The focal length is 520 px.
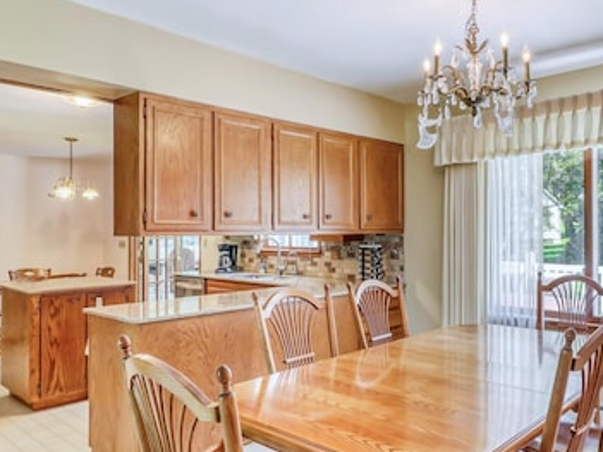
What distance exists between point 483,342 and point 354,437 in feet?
4.43

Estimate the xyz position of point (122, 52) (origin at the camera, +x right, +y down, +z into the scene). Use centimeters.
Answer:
(-93, -93, 302)

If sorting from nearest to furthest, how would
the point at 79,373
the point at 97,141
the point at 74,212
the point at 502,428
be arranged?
the point at 502,428, the point at 79,373, the point at 97,141, the point at 74,212

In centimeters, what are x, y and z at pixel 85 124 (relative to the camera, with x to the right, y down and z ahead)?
(-205, -97, 547)

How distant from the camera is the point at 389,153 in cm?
449

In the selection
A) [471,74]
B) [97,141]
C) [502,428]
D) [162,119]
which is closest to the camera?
[502,428]

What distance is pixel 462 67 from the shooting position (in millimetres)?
3380

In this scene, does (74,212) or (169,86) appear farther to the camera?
(74,212)

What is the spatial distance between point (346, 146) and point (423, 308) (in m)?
1.51

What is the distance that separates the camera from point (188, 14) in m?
2.93

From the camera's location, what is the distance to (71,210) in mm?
8286

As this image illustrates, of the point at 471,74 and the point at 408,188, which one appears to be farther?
the point at 408,188

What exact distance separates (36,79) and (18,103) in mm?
2040

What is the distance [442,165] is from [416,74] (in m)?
0.82

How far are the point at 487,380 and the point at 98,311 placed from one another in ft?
7.25

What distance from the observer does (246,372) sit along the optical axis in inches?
129

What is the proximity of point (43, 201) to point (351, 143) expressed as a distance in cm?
560

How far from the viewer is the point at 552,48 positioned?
3.09 metres

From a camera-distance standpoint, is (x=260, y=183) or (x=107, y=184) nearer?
(x=260, y=183)

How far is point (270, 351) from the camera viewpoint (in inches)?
88.1

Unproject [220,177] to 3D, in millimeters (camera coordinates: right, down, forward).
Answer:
(-490, -299, 3431)

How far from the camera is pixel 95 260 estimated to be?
846cm

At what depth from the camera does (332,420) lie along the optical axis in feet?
5.06
